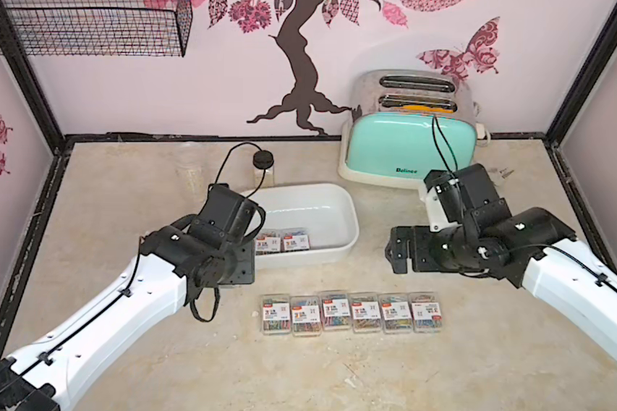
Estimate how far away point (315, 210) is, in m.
1.11
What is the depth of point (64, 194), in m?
1.16
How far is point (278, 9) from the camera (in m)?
1.03
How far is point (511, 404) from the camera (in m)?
0.85
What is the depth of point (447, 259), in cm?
70.0
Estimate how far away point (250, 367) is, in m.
0.90
